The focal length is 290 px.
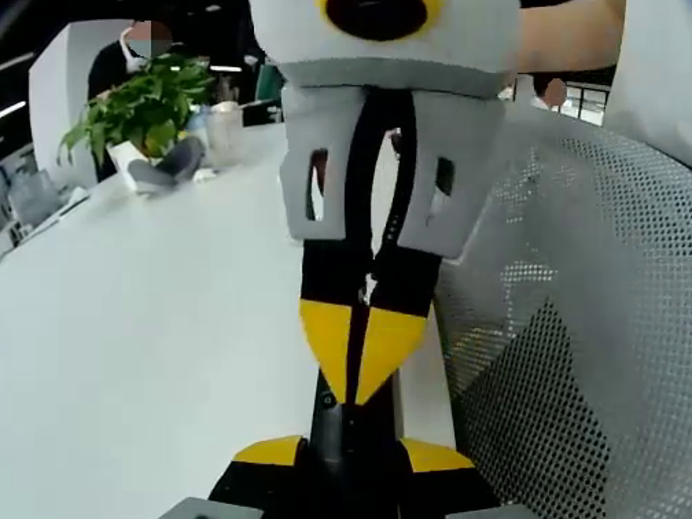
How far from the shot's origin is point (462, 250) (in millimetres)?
93

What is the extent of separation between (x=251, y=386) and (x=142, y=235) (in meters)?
0.30

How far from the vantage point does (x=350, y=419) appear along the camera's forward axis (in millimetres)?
111

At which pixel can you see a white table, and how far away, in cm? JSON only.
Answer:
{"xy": [136, 353], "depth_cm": 15.9}

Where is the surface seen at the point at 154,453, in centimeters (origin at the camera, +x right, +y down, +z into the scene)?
(-10.3, 9.7, 10.2)

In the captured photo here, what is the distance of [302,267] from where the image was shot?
0.345ft

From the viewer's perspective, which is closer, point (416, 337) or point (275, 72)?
point (416, 337)

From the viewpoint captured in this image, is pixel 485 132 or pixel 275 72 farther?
pixel 275 72

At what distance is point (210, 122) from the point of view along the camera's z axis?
0.50 metres

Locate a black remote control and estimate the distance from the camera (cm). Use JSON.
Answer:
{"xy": [349, 518], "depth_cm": 6.9}

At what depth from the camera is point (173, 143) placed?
0.51 m

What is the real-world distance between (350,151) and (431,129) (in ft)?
0.09

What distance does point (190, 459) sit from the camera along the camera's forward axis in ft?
0.34

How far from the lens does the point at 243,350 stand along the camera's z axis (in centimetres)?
16.5

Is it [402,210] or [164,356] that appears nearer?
[402,210]

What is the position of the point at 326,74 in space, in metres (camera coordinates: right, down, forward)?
(-0.007, -0.062, 0.083)

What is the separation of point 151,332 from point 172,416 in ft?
0.26

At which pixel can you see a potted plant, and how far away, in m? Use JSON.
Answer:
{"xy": [143, 103], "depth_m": 0.406}

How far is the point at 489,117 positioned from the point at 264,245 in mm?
233

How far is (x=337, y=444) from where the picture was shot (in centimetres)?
10.2
